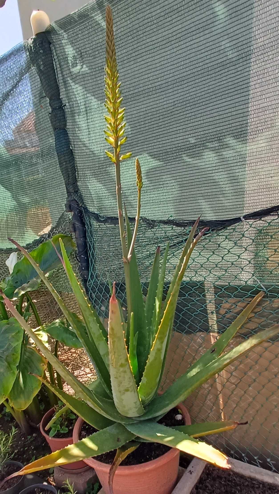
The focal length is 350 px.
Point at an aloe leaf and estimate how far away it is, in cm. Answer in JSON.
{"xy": [162, 337], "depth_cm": 83.6}
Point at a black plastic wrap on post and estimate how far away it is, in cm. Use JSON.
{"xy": [62, 143], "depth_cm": 131.0}
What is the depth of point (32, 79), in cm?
133.7
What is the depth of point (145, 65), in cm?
106.2
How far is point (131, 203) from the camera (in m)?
1.242
